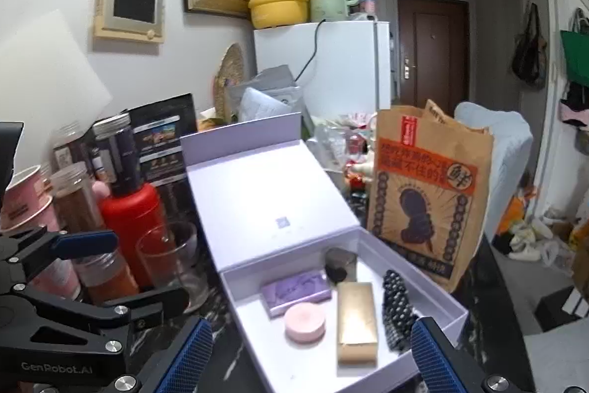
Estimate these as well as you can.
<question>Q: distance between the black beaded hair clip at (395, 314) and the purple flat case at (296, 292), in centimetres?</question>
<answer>14 centimetres</answer>
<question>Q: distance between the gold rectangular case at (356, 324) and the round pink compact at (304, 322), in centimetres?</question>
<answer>7 centimetres</answer>
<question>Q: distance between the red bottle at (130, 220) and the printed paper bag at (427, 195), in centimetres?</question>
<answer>41 centimetres</answer>
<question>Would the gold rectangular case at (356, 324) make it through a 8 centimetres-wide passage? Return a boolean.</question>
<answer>True</answer>
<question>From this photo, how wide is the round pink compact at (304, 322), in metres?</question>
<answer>0.05 metres</answer>
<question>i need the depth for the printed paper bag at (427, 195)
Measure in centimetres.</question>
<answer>37 centimetres</answer>
